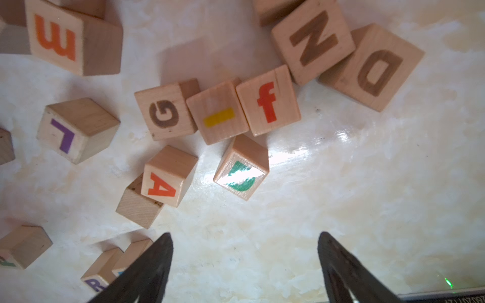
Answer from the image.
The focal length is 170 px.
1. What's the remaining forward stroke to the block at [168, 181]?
1.4 in
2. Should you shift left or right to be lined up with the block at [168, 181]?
Left
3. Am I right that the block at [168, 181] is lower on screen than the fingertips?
No
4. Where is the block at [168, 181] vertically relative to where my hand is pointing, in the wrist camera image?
Up 0.5 in
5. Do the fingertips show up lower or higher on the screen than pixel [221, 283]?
Higher
